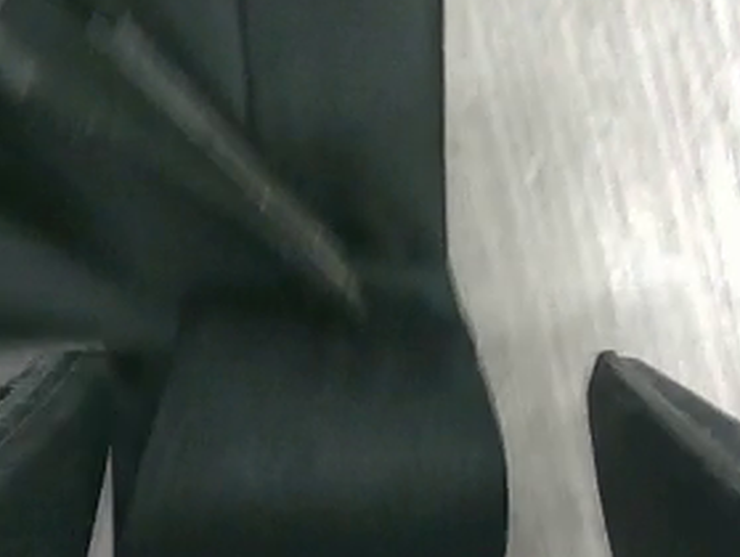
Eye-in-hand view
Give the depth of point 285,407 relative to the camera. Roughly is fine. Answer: ~15 centimeters
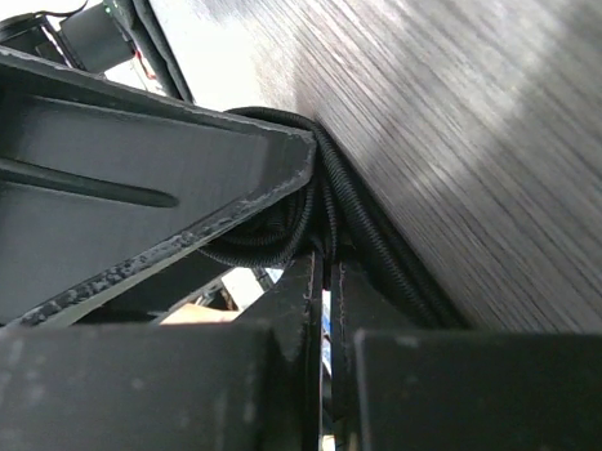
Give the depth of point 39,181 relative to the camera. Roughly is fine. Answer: ~12 centimeters
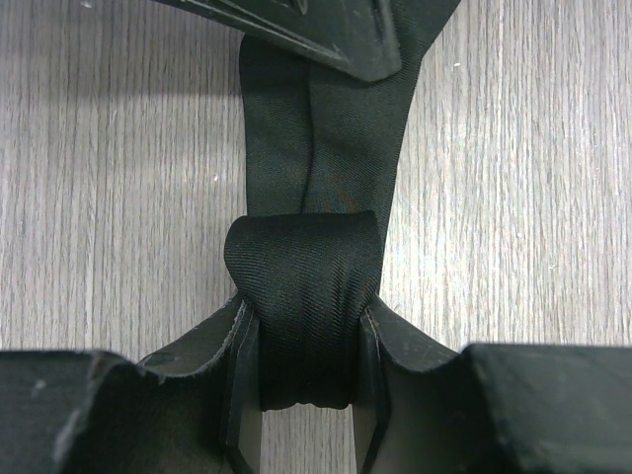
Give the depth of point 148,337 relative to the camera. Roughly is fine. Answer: ~15 centimeters
